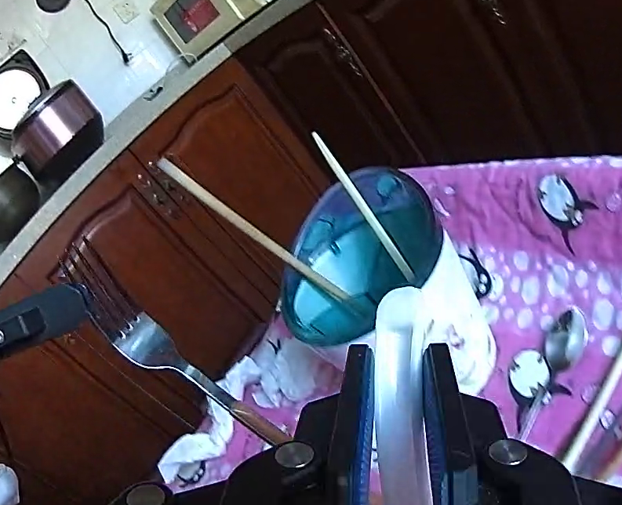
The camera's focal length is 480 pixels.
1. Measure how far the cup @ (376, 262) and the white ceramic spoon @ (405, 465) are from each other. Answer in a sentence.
As the crow flies, the cup @ (376, 262) to the white ceramic spoon @ (405, 465) is 25 cm.
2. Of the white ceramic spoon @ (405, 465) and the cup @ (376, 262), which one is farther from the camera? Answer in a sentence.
Given the cup @ (376, 262) and the white ceramic spoon @ (405, 465), the farther one from the lens is the cup.
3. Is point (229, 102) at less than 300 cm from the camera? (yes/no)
yes
